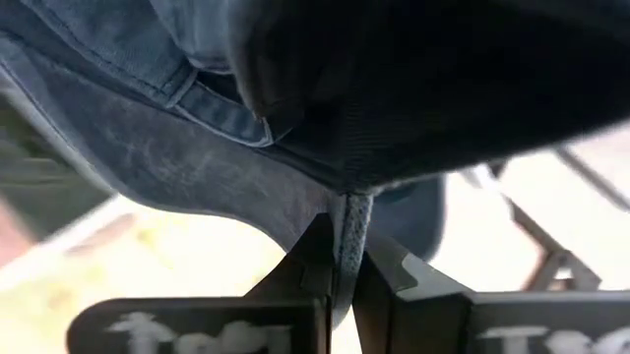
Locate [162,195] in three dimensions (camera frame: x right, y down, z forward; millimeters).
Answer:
(-74, 9, 156)

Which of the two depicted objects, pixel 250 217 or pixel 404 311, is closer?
pixel 404 311

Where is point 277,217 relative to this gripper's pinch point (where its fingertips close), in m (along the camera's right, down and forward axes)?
(-0.027, -0.001, 0.034)

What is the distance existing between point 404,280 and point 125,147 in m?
0.142

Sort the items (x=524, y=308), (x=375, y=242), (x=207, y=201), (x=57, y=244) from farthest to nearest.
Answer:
(x=57, y=244)
(x=207, y=201)
(x=375, y=242)
(x=524, y=308)

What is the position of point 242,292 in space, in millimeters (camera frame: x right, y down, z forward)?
(-91, 147, 408)

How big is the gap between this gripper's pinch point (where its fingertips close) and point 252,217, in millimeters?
56

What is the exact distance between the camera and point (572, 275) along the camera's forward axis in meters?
0.474

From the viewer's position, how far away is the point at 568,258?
485 millimetres

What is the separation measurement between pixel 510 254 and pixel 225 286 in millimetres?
414

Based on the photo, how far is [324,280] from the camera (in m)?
0.063

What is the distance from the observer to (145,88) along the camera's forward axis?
13.0 centimetres

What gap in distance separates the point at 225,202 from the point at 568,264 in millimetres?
553

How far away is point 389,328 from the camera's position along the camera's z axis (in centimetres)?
6.2

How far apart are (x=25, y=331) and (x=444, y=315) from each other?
498mm

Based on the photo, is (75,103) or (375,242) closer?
(375,242)

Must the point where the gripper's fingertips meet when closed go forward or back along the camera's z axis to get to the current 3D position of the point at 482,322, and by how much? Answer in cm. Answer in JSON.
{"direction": "back", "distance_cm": 7.2}

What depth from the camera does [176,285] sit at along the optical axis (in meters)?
0.400

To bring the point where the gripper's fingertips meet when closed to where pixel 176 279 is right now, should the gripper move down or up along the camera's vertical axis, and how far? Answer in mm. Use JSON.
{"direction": "down", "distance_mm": 111}

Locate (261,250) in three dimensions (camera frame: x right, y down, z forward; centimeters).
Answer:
(-7.1, 9.7, 42.9)

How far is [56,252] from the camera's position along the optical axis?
392 mm

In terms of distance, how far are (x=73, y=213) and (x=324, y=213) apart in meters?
0.412

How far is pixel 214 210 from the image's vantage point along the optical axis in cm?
15.5

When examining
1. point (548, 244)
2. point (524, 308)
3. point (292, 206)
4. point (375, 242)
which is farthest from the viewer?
point (548, 244)

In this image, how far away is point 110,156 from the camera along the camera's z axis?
14.9 cm

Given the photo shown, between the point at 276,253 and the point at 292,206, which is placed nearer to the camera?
the point at 292,206
